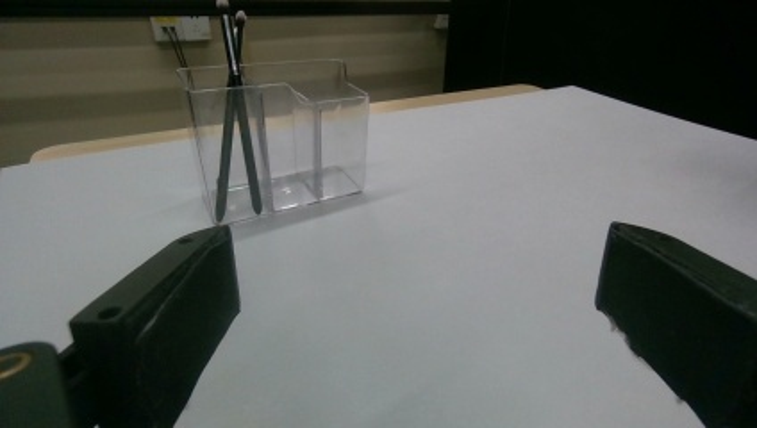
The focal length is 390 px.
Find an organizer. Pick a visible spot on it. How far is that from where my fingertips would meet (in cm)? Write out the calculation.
Where the fingertips would meet: at (412, 239), depth: about 11.4 cm
Organizer: at (300, 104), depth: about 26.9 cm
Forward = object depth - fingertip depth = 26.9 - 11.4 = 15.5 cm
Right of the fingertips: about -6.4 cm
Down from the fingertips: about -8.4 cm
Distance = sqrt(forward^2 + right^2 + down^2) = sqrt(15.5^2 + (-6.4)^2 + (-8.4)^2) = 18.8 cm
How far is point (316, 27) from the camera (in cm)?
154.4
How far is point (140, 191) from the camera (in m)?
0.324
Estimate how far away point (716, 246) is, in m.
0.304
